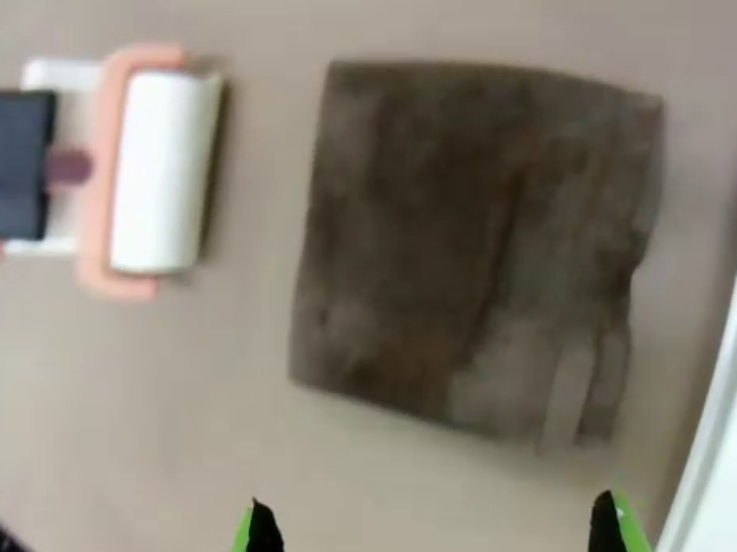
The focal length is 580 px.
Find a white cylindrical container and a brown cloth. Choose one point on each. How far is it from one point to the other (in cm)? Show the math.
White cylindrical container: pixel (170, 111), depth: about 27.1 cm
Brown cloth: pixel (484, 195), depth: about 25.2 cm
Difference in the image plane: about 16.9 cm
Depth difference = 27.1 - 25.2 = 1.9 cm
Distance = sqrt(difference in the image plane^2 + depth difference^2) = sqrt(16.9^2 + 1.9^2) = 17.0 cm
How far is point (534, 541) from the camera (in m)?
0.28
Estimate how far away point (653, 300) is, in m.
0.24
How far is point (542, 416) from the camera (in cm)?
24.6
